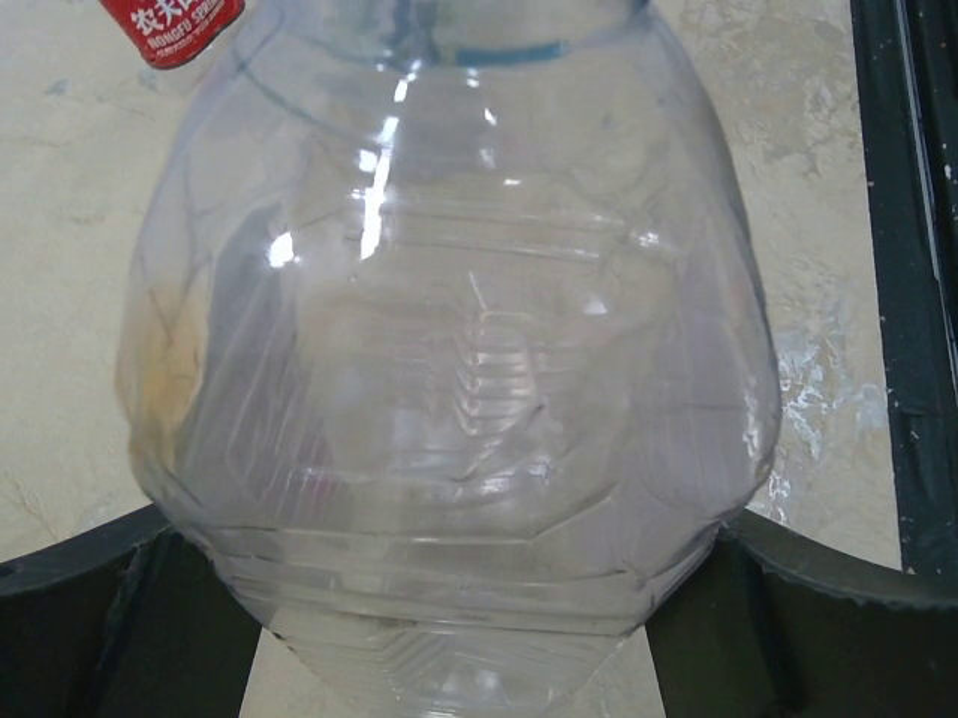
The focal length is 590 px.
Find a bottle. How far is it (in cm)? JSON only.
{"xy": [494, 193], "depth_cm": 30.9}
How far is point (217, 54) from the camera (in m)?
0.37
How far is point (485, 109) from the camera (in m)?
0.34
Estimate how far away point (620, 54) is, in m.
0.35
